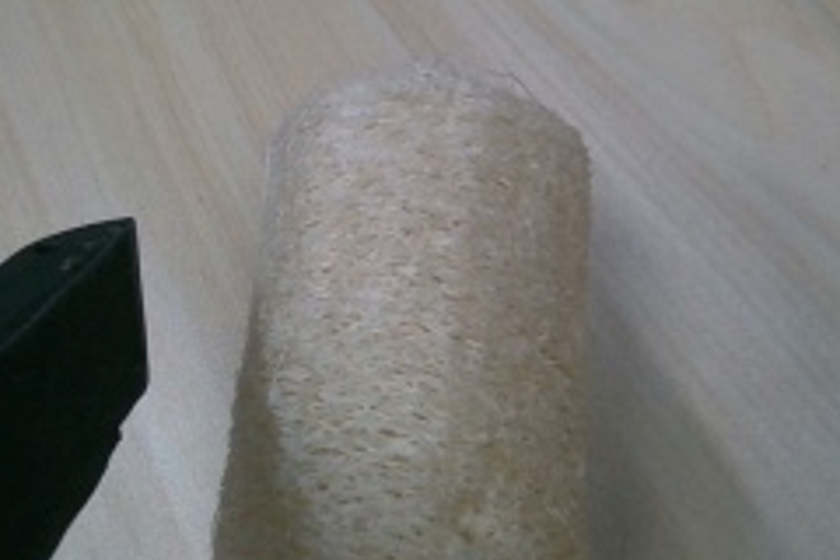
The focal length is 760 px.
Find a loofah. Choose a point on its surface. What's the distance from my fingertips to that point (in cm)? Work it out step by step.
Where the fingertips would meet: at (479, 236), depth ≈ 11.2 cm
Loofah: at (400, 498), depth ≈ 8.3 cm
Ahead = object depth - fingertip depth = 8.3 - 11.2 = -2.9 cm
Right of the fingertips ≈ -1.1 cm
Down from the fingertips ≈ 2.7 cm
Straight-line distance = √(ahead² + right² + down²) = √((-2.9)² + (-1.1)² + 2.7²) = 4.1 cm
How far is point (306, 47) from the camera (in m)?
0.170
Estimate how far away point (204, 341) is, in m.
0.142
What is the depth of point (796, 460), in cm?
12.4
